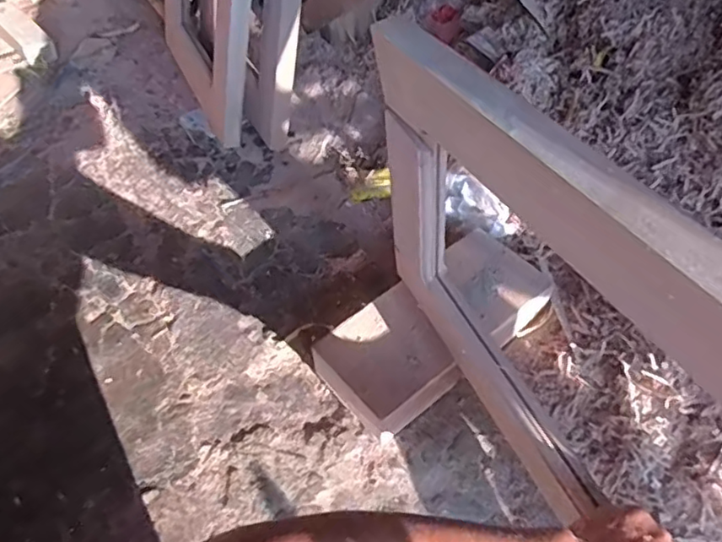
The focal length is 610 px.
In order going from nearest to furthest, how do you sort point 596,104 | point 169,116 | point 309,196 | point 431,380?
point 431,380 < point 596,104 < point 309,196 < point 169,116

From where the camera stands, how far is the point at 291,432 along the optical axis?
681 mm

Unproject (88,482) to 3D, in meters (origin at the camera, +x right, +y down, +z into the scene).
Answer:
(-0.293, 0.227, 0.652)

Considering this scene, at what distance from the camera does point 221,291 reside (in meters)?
0.819

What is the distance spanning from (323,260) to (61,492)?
41.0 cm

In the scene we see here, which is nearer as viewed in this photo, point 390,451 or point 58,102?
point 390,451

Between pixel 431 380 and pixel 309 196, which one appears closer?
pixel 431 380

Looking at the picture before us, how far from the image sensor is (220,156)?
3.196ft

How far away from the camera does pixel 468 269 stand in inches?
28.58

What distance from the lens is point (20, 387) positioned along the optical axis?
730 mm

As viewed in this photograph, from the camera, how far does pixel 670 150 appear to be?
74.5cm

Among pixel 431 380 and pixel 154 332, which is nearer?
pixel 431 380

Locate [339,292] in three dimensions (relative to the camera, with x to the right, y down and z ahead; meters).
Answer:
(-0.028, 0.028, 0.793)

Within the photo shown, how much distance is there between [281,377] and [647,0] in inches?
27.18

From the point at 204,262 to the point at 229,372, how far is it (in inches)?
6.92

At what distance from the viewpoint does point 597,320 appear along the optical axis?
697 millimetres

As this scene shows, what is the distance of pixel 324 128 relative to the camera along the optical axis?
0.998 m

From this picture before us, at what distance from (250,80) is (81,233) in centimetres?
33.9

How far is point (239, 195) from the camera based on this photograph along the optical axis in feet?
3.045

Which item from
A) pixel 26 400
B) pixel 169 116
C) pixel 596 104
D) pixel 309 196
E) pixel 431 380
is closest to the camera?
pixel 431 380

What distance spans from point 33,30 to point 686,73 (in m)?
1.083

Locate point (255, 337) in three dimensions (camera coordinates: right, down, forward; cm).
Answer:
(-13.2, 8.3, 76.6)

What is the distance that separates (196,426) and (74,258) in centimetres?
33.1
